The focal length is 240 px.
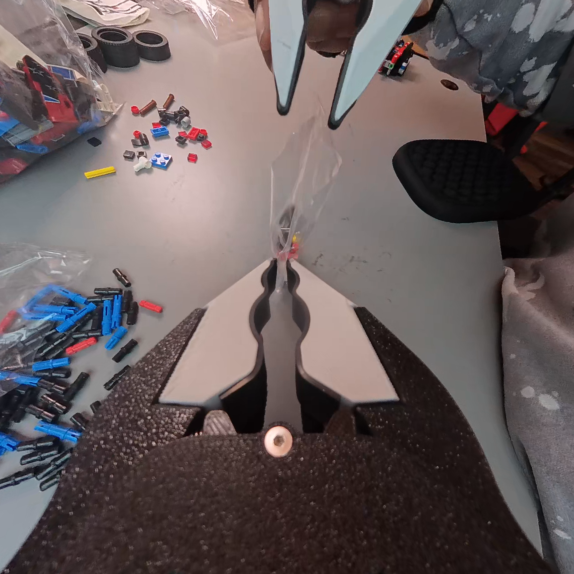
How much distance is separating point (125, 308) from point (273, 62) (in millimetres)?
167

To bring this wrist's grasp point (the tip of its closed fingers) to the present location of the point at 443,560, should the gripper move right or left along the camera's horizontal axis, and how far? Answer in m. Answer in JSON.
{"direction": "right", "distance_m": 0.025}

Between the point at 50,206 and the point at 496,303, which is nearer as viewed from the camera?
the point at 50,206

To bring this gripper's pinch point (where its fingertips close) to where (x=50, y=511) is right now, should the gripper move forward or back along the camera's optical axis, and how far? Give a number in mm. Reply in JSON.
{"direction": "back", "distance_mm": 107}

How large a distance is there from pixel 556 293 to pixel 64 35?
450mm

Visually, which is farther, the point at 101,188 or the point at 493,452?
the point at 101,188

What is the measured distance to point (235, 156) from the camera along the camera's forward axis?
26.0cm

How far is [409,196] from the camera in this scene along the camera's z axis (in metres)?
0.284

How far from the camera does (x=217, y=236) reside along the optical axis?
212mm

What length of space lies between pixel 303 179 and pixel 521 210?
265mm

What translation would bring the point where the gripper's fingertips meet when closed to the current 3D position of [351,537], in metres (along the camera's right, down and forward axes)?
(0.011, 0.056, -0.113)

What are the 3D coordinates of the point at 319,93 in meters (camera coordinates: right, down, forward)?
(0.048, -0.281, 0.350)

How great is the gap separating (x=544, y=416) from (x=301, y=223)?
0.227 metres

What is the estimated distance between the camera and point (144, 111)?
0.262m

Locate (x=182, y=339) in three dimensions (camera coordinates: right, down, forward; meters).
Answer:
(-0.035, 0.018, 0.082)

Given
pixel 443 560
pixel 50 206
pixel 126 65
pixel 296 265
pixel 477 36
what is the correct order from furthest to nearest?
1. pixel 126 65
2. pixel 477 36
3. pixel 50 206
4. pixel 296 265
5. pixel 443 560

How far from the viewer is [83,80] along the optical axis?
0.220 meters

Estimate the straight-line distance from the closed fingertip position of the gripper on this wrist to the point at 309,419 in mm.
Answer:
104

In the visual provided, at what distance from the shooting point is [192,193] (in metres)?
0.227

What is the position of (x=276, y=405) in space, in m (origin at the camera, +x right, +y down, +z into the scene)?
(-0.007, 0.079, 0.161)

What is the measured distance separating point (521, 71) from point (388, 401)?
36.4cm

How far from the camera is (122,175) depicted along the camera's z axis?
0.221m

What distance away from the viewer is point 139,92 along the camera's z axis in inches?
10.90

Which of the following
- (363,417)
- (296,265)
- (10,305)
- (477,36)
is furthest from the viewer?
(477,36)

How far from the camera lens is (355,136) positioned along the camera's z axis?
319 mm

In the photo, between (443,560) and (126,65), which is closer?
(443,560)

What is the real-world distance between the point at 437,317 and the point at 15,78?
0.363 meters
